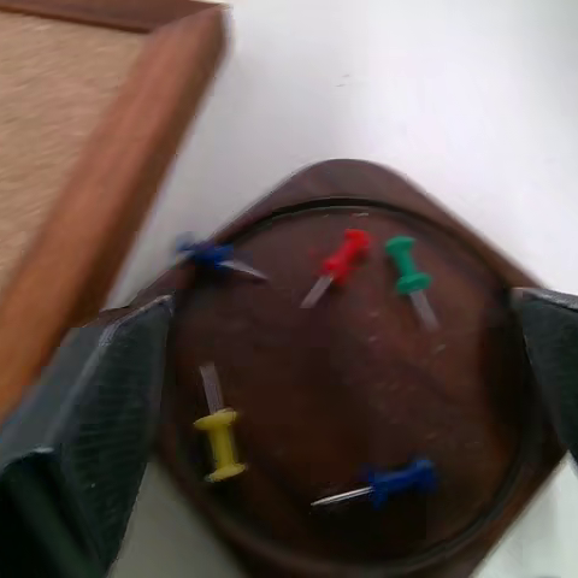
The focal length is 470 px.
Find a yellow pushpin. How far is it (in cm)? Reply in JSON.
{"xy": [217, 424], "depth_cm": 10.2}
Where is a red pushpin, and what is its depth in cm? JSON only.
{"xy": [337, 265], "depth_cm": 12.3}
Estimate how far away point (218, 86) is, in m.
0.16
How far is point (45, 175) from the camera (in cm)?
13.4
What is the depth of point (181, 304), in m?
0.11
